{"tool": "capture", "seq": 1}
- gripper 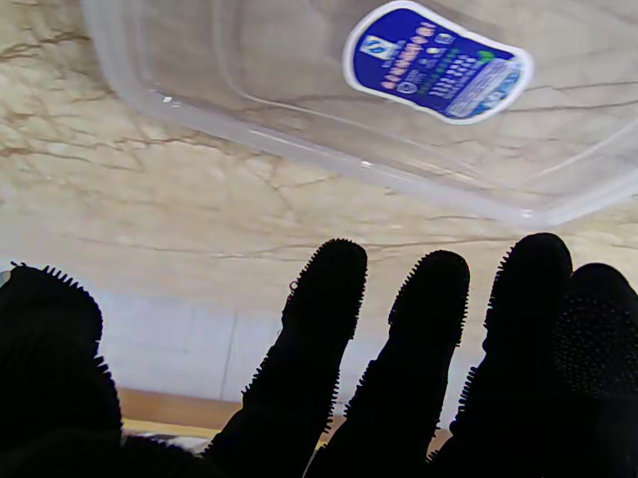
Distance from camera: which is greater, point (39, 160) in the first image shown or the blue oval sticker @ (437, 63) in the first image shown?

When point (39, 160) in the first image shown and the blue oval sticker @ (437, 63) in the first image shown are compared by camera distance, the farther is point (39, 160) in the first image shown.

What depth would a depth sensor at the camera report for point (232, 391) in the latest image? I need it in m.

The z-distance from the camera to point (232, 391) in the latest image is 0.551 meters.

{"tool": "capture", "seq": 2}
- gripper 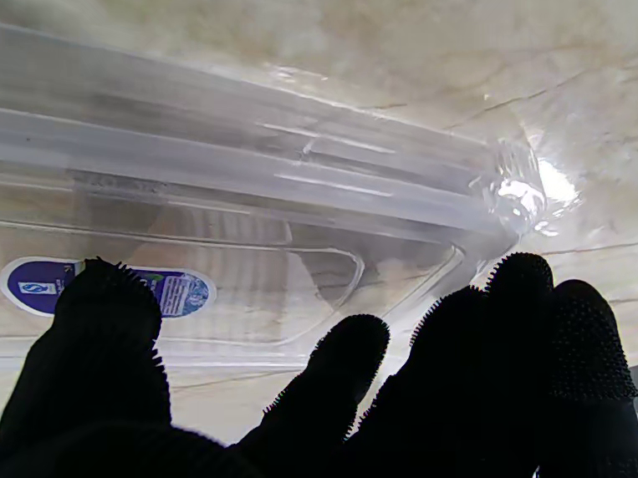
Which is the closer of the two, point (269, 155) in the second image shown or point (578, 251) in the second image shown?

Looking at point (269, 155) in the second image shown and point (578, 251) in the second image shown, the camera sits closer to point (269, 155) in the second image shown.

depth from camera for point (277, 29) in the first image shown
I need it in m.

Relative to the camera, point (277, 29) in the first image shown sits at a depth of 0.150 meters.

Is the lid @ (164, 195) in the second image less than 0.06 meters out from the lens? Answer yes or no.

no

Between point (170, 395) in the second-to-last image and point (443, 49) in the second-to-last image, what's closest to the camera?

Out of point (170, 395) in the second-to-last image and point (443, 49) in the second-to-last image, closest to the camera is point (443, 49) in the second-to-last image.

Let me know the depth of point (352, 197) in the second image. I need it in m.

Looking through the camera, point (352, 197) in the second image is about 0.123 meters away.

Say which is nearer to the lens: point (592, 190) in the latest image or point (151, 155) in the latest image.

Of point (151, 155) in the latest image and point (592, 190) in the latest image, the one nearer the lens is point (151, 155) in the latest image.

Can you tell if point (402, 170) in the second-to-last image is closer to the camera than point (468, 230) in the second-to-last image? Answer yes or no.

yes

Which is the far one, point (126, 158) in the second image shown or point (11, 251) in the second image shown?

Between point (126, 158) in the second image shown and point (11, 251) in the second image shown, the object deeper in the scene is point (11, 251) in the second image shown.

